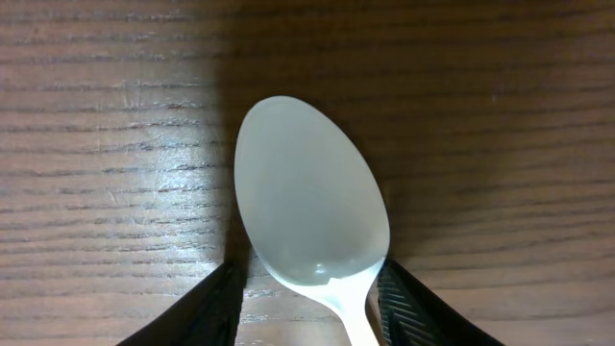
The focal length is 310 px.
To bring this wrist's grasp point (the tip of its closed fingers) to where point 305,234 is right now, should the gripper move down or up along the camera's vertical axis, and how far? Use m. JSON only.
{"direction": "up", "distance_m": 0.018}

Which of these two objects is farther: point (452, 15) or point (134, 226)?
point (134, 226)

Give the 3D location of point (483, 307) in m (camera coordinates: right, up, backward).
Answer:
(0.061, -0.046, -0.105)

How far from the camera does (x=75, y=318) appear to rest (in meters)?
0.10

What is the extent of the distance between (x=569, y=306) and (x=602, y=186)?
47 mm

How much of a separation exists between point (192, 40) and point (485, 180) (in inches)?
3.20

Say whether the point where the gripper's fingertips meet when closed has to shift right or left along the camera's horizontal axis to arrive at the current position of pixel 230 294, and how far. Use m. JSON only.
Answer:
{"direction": "left", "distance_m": 0.020}

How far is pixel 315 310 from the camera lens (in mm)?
104

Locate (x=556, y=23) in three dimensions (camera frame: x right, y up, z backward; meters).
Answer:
(0.055, 0.032, -0.067)

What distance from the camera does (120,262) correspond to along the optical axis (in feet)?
0.31

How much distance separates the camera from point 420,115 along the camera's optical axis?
76 millimetres

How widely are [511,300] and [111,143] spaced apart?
13.1 cm

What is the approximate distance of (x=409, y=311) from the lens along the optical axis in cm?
6.9

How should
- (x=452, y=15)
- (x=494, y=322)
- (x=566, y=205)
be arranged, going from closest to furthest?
1. (x=452, y=15)
2. (x=566, y=205)
3. (x=494, y=322)

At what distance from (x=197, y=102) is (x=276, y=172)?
0.082 ft

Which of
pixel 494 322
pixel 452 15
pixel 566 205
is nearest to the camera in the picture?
pixel 452 15

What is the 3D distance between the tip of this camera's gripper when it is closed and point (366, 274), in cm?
1.9

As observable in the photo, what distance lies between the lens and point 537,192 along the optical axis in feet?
0.28

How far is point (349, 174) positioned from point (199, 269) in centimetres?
5.5

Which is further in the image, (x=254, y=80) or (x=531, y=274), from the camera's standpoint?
(x=531, y=274)

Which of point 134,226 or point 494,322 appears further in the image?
point 494,322

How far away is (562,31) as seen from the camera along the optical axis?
0.07m

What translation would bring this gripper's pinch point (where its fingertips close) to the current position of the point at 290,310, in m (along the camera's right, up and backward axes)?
(-0.005, -0.012, -0.009)

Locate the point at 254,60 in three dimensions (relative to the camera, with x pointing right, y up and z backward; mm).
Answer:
(-11, 25, -70)

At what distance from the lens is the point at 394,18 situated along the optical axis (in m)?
0.07

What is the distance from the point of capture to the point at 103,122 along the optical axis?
7.5 centimetres
